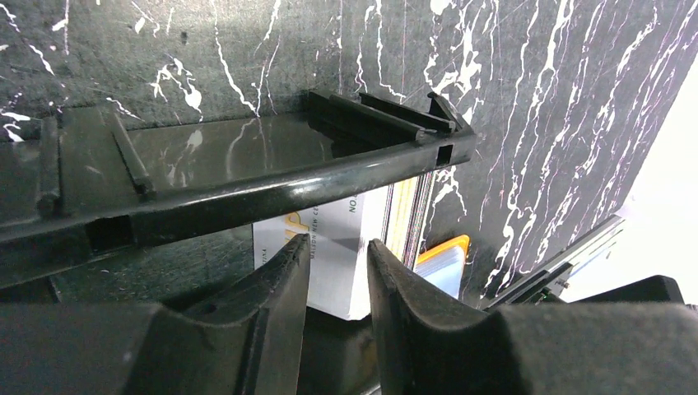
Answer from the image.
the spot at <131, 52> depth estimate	5 inches.
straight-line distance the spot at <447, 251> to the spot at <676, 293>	5 inches.
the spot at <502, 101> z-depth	10 inches.
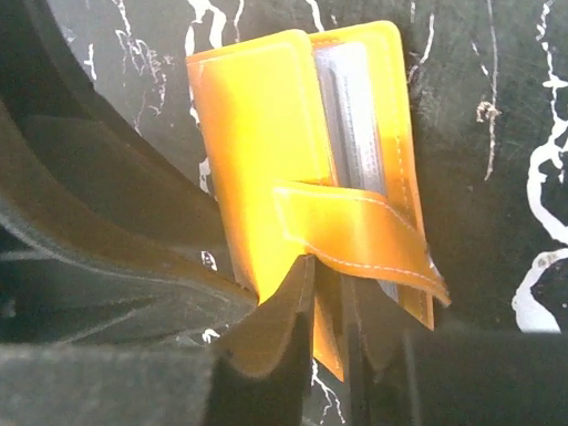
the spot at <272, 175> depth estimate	6 inches.
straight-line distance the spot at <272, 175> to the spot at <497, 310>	3 inches.
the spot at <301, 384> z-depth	4 inches.
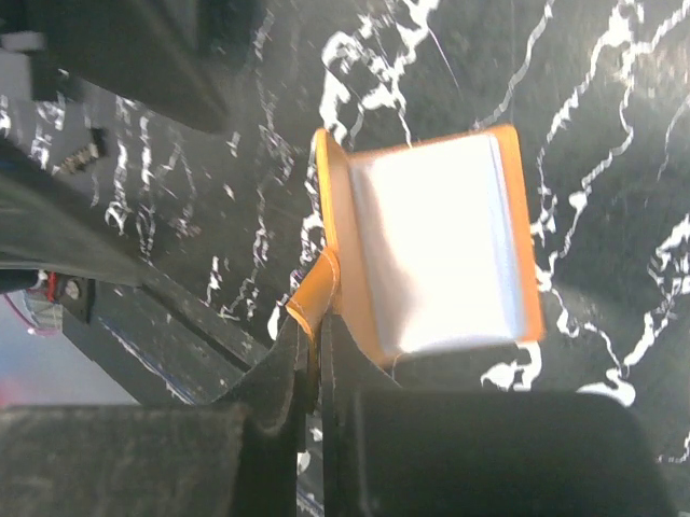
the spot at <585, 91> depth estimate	8 inches.
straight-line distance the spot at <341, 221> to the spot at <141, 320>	12 inches.
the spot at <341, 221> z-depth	7 inches.
